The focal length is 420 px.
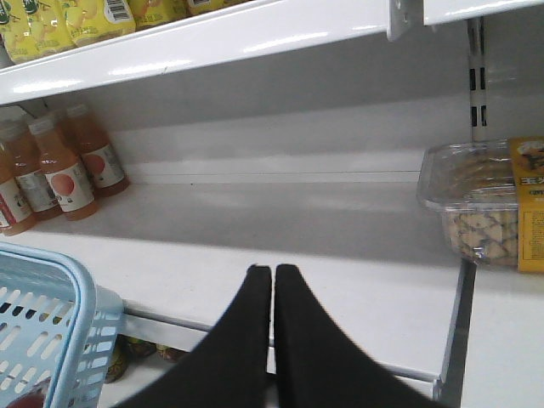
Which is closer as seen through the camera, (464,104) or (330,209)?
(464,104)

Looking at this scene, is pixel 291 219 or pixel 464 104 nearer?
pixel 464 104

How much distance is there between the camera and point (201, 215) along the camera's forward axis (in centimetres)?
73.9

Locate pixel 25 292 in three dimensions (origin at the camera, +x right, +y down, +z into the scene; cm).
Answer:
(-31.5, 13.0, 54.4)

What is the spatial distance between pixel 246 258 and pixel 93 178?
19.15 inches

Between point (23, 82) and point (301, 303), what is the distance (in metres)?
0.399

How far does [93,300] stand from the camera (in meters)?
0.392

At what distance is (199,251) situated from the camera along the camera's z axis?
0.628 metres

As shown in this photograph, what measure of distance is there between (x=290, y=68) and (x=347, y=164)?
0.178 m

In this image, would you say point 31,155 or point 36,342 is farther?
point 31,155

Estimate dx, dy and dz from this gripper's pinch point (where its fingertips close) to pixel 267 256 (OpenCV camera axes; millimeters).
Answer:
(-7, 58, 450)

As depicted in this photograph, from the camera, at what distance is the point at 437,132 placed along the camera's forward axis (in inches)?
23.38

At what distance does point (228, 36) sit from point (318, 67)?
38.6 centimetres

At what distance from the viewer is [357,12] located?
225mm

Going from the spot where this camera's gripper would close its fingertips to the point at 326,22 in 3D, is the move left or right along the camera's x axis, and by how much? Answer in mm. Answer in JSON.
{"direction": "right", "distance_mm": 30}

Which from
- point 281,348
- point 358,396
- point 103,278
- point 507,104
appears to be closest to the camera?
point 358,396

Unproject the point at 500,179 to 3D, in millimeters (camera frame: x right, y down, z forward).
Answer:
(222, -11, 413)

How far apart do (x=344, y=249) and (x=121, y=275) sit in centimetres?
32.7

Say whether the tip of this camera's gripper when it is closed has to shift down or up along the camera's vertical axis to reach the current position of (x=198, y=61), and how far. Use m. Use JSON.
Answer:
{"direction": "up", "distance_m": 0.118}

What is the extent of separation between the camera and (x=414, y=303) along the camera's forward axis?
42.3 centimetres

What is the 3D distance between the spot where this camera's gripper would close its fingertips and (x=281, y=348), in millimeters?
34

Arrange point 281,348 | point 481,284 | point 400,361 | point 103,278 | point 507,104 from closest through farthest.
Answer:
point 281,348, point 400,361, point 481,284, point 507,104, point 103,278

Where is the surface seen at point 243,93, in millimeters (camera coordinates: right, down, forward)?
(-49, -166, 717)

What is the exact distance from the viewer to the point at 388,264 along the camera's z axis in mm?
489

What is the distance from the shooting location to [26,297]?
1.768 ft

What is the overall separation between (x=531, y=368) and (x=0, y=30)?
65.0 centimetres

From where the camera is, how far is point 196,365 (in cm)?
7.0
